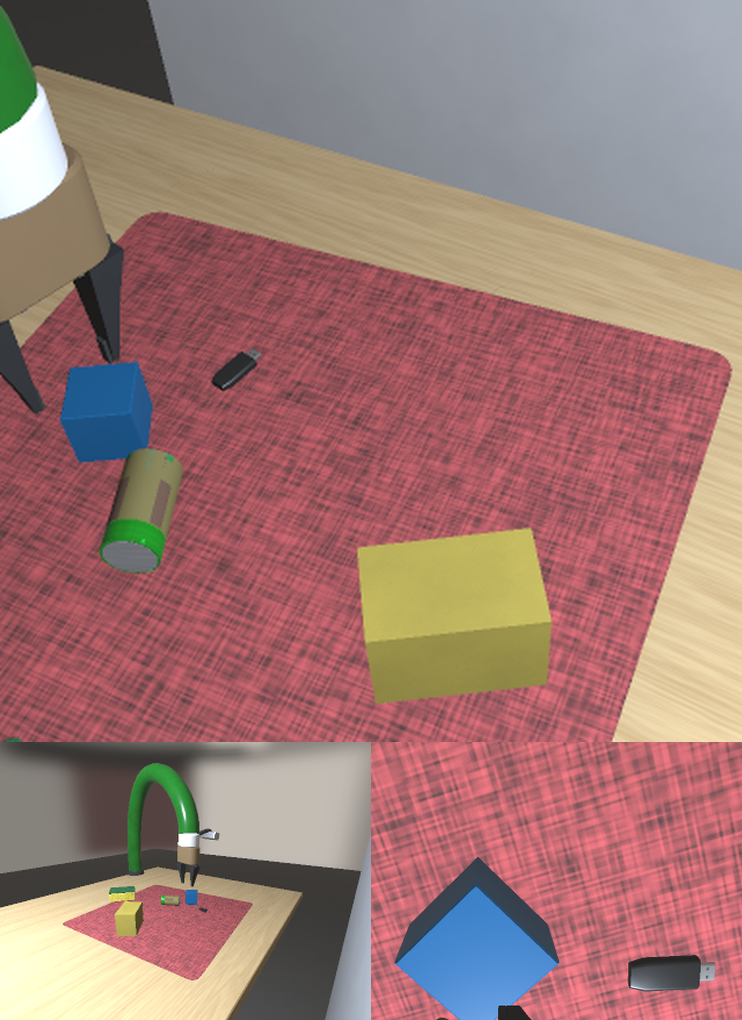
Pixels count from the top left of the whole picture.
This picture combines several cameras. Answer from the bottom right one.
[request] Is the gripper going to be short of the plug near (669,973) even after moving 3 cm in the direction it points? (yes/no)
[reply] Yes.
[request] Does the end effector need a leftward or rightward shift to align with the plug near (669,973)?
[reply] Right.
